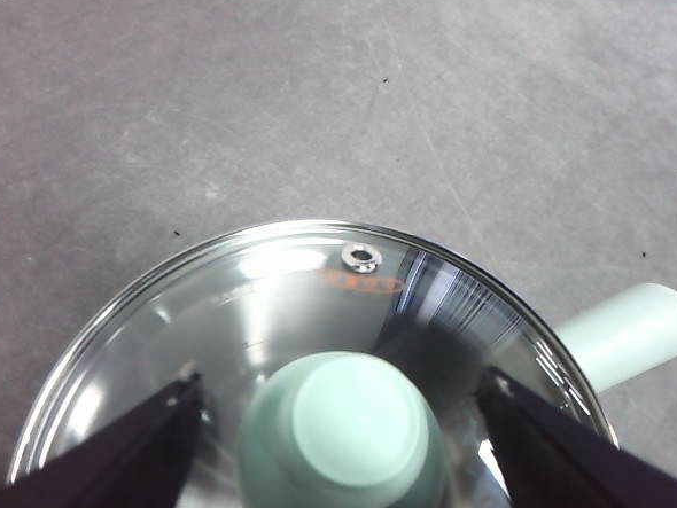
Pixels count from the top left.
Range to the lid near (x=311, y=295)? Report lengths in m. -> 0.164 m
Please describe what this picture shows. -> The picture shows a close view of a pot with a transparent, metal-rimmed lid, a pale green knob and a pale green handle, with dark gripper fingers at the lower edges.
Depth to the surface at (x=308, y=117), please. Report lengths in m. -> 0.414 m
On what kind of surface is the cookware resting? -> It is resting on a plain grey surface with a few small dark specks.
Judging from the image, how far is the knob near (x=351, y=434) from the lid near (x=311, y=295)? Report lengths in m. -> 0.068 m
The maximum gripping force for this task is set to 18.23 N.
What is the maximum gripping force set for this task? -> The maximum gripping force is set to 18.23 N.
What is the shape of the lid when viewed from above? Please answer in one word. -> Round
